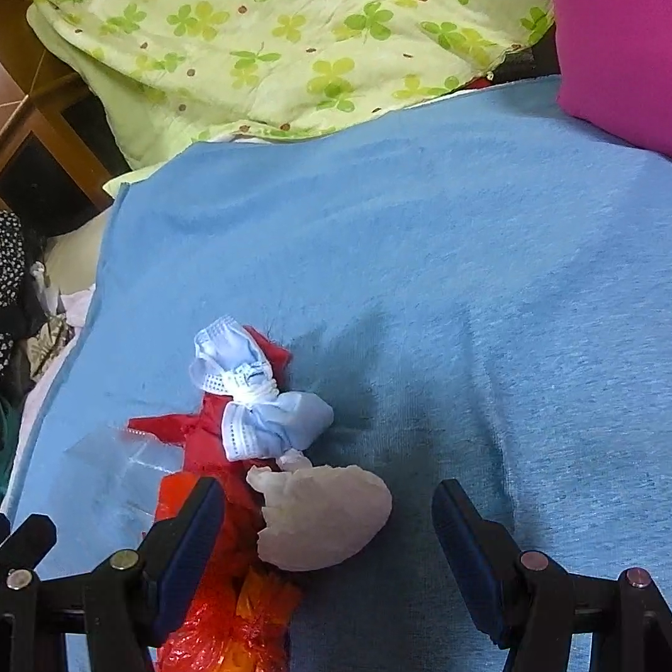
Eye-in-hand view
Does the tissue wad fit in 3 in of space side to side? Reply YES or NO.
YES

